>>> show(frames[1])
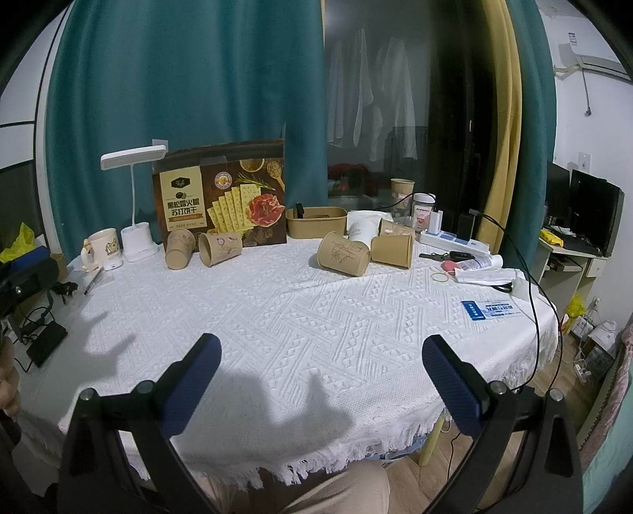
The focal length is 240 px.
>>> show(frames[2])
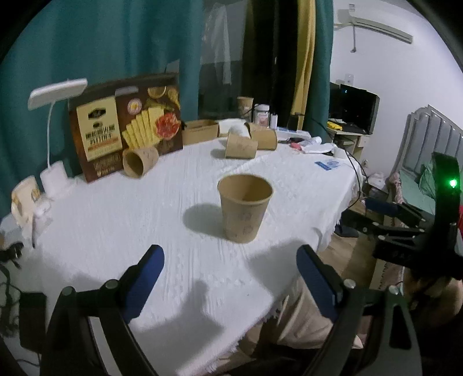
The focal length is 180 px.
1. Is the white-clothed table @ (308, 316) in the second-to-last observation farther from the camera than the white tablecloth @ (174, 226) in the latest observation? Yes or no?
yes
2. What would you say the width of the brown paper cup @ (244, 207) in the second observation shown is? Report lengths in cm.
~6.1 centimeters
